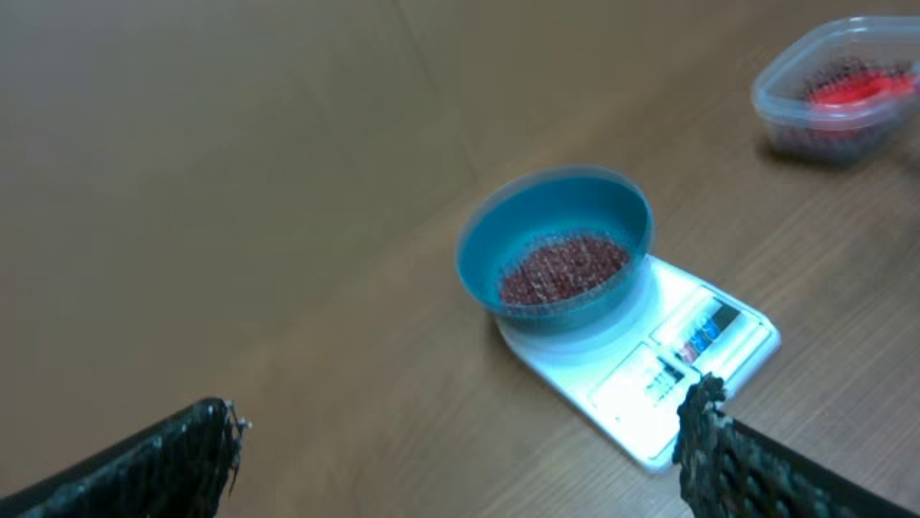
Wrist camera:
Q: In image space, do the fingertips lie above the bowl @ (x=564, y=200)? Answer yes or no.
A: No.
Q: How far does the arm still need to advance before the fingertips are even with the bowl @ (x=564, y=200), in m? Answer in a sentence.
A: The approach depth from the fingertips to the bowl @ (x=564, y=200) is about 0.365 m.
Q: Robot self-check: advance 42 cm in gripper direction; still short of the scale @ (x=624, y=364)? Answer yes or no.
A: no
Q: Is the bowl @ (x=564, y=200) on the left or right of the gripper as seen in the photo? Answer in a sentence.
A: Relative to the end effector, the bowl @ (x=564, y=200) falls on the right.
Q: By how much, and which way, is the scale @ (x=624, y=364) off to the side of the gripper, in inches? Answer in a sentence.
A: To line the gripper up with the scale @ (x=624, y=364), it needs to move 5.1 in right.
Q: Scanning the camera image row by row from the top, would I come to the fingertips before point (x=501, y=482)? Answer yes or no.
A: Yes.
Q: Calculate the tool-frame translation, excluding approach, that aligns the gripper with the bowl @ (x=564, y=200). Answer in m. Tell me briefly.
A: The gripper should go 0.099 m right and 0.077 m down.
